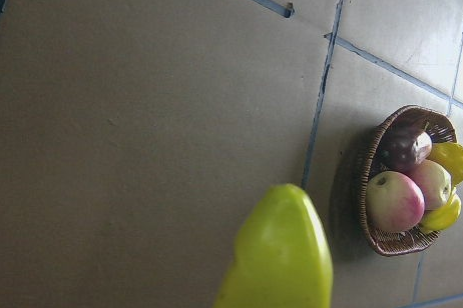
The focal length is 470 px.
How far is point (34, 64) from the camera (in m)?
0.36
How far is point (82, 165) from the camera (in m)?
0.39
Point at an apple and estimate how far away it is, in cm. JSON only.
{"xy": [394, 200], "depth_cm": 61.8}
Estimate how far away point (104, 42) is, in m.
0.39
